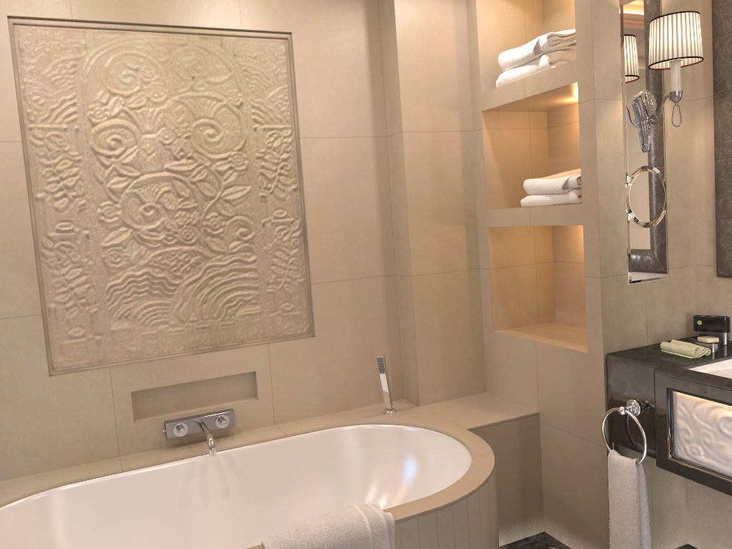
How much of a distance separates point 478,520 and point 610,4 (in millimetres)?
1837

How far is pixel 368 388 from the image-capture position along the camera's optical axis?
9.71 ft

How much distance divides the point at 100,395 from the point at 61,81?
1.20 m

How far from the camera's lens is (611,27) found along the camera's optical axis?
89.3 inches

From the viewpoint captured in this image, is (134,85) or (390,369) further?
(390,369)

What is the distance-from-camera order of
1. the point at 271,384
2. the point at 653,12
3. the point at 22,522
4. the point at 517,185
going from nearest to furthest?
the point at 22,522 < the point at 653,12 < the point at 271,384 < the point at 517,185

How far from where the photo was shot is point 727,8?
225cm

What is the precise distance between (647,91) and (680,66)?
0.13 metres

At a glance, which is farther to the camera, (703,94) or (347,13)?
(347,13)

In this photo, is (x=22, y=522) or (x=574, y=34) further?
(x=574, y=34)

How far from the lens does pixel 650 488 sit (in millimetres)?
2479

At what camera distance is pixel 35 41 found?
234 centimetres

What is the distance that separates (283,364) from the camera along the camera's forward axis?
278 cm

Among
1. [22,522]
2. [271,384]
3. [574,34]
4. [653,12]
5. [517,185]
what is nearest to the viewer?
[22,522]

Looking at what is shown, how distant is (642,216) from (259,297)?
1.57m

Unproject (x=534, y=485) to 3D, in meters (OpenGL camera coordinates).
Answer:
(0.72, -0.90, -2.72)

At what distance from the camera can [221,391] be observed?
271 cm

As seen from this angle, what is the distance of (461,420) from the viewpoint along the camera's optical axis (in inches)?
105

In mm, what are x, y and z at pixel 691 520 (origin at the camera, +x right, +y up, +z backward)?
(1313, -993, -2557)

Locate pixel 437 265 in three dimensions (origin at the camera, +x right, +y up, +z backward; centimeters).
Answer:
(33, 4, -290)

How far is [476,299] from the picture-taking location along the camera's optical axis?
118 inches

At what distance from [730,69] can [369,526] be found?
1994 millimetres

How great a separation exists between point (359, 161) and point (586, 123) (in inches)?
39.9
